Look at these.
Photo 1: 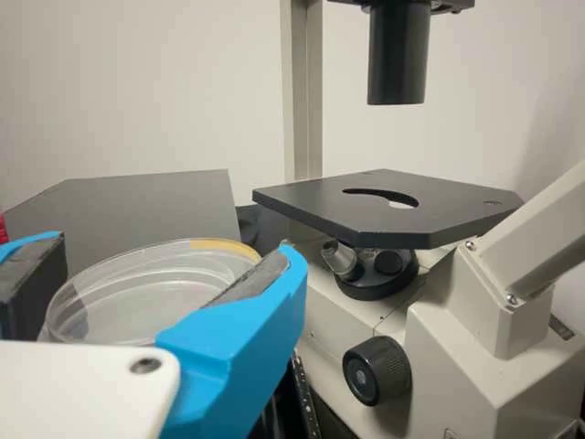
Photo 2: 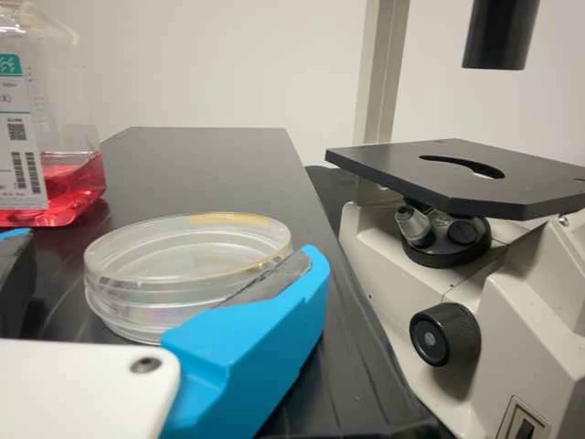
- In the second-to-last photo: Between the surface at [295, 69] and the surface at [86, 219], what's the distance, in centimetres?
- Around 27 centimetres.
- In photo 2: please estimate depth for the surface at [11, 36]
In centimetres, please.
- Approximately 22 centimetres.
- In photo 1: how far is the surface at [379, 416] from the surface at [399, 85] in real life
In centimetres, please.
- About 27 centimetres apart.
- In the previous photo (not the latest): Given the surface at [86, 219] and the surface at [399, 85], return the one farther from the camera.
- The surface at [86, 219] is deeper.
